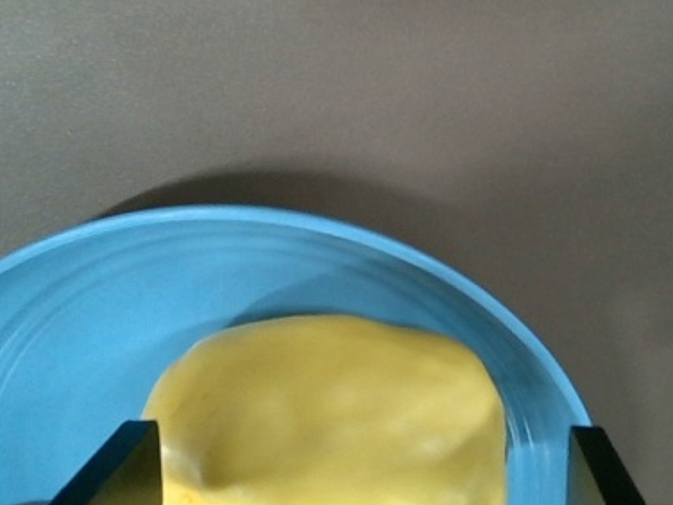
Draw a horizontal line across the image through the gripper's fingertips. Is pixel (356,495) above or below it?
below
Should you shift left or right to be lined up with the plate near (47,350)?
left
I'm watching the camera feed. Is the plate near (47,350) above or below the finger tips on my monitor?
above
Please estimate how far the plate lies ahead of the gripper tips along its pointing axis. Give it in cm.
2.3
